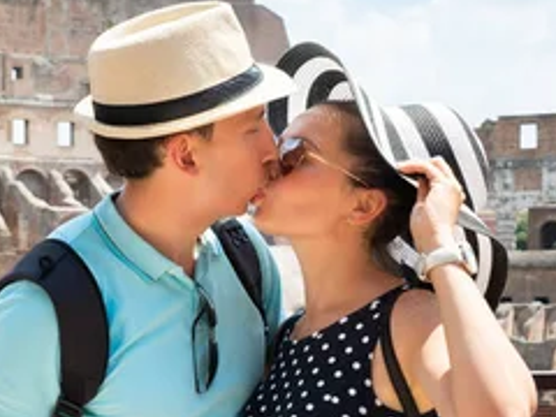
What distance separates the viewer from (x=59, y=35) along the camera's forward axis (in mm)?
51053

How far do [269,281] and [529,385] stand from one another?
2.34 feet

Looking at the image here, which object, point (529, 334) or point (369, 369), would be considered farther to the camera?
point (529, 334)

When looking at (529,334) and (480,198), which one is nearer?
(480,198)

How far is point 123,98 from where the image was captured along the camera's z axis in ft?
5.95

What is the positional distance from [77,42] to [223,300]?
51.4m

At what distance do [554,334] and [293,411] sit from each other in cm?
2798

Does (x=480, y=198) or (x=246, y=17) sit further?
(x=246, y=17)

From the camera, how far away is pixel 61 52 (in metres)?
51.1

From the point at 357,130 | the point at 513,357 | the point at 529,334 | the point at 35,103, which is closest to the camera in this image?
the point at 513,357

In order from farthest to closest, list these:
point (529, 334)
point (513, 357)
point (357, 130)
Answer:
1. point (529, 334)
2. point (357, 130)
3. point (513, 357)

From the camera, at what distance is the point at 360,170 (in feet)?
6.48

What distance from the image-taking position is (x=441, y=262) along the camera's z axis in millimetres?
1731

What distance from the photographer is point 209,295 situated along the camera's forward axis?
6.44ft

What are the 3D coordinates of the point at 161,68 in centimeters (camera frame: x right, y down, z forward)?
(-21, -25, 179)

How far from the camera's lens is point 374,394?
5.89 feet

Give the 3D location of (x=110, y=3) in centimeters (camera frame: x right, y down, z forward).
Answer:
(-879, -1073, 5259)

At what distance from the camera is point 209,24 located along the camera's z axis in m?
1.85

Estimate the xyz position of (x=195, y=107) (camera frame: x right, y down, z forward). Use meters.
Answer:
(-0.15, -0.18, 1.80)

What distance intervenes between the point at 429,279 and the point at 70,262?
64 cm

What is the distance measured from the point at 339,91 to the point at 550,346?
24.0 m

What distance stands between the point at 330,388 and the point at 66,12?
170 ft

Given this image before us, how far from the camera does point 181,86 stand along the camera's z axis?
1.80 metres
